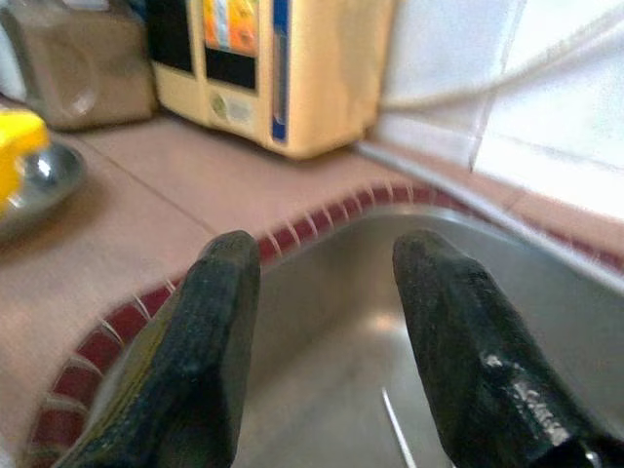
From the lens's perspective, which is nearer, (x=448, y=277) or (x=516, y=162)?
(x=448, y=277)

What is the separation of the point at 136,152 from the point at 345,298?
24.4 centimetres

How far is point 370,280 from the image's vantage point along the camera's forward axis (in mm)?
361

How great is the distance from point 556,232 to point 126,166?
0.36 m

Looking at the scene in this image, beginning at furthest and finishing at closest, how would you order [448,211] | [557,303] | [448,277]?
[448,211] → [557,303] → [448,277]

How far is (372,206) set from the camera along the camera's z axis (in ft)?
1.10

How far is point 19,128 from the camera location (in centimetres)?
25.2

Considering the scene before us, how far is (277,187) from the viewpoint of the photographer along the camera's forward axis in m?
0.34

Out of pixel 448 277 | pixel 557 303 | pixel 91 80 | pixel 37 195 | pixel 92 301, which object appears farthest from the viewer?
pixel 91 80

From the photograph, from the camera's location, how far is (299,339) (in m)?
0.33

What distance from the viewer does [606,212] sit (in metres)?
0.33

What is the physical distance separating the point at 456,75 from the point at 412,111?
0.06 m

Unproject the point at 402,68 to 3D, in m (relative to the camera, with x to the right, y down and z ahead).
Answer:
(0.098, -0.171, 0.411)

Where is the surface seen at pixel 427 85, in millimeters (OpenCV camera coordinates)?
(121, -149, 399)

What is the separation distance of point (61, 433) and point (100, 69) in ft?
1.14

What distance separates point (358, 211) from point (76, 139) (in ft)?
0.96

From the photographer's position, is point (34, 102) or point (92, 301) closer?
point (92, 301)

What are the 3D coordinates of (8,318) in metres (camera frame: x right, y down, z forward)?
(-0.149, 0.044, 0.192)

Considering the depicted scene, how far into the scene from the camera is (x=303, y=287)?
304 mm

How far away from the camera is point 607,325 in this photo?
27.4 centimetres

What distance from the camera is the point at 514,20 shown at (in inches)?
13.01

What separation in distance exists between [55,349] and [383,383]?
0.27 metres

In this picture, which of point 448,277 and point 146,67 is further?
point 146,67
